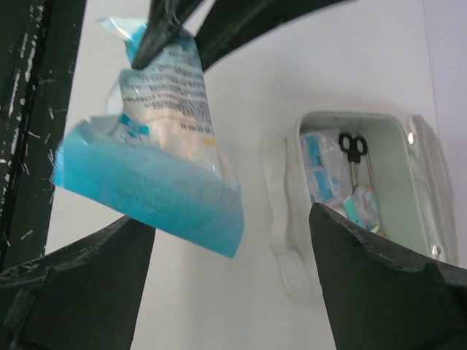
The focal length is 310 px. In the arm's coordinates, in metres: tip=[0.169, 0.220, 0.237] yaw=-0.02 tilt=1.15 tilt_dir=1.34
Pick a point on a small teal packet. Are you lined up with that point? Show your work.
Small teal packet: pixel (139, 160)
Spot straight below the gripper: (232, 211)
Gap right in the picture ≈ -0.046 m
Gap up in the picture ≈ 0.016 m
Picture right, in the arm's axes = (cos(yaw), sin(yaw)) = (cos(-0.02), sin(-0.02)) = (1.000, -0.020)
Picture up, in the arm's axes = (-sin(yaw), cos(yaw)) = (0.020, 1.000)
Move = gap right × picture right + gap up × picture up = -0.046 × (1.000, -0.020) + 0.016 × (0.020, 1.000) = (-0.046, 0.017) m
Goal = tip + move = (0.169, 0.220) + (-0.046, 0.017) = (0.123, 0.237) m
Distance to move = √((-0.046)² + 0.017²) = 0.049 m
Lined up (within 0.02 m)? 0.049 ≥ 0.02, so no
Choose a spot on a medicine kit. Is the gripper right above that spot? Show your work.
Medicine kit: pixel (359, 162)
Spot straight below the gripper: (232, 211)
Gap right in the picture ≈ 0.345 m
Gap up in the picture ≈ 0.117 m
Picture right, in the arm's axes = (cos(yaw), sin(yaw)) = (cos(-0.02), sin(-0.02)) = (1.000, -0.020)
Picture up, in the arm's axes = (-sin(yaw), cos(yaw)) = (0.020, 1.000)
Move = gap right × picture right + gap up × picture up = 0.345 × (1.000, -0.020) + 0.117 × (0.020, 1.000) = (0.347, 0.110) m
Goal = tip + move = (0.169, 0.220) + (0.347, 0.110) = (0.516, 0.330) m
Distance to move = √(0.347² + 0.110²) = 0.364 m
Lined up (within 0.02 m)? 0.364 ≥ 0.02, so no
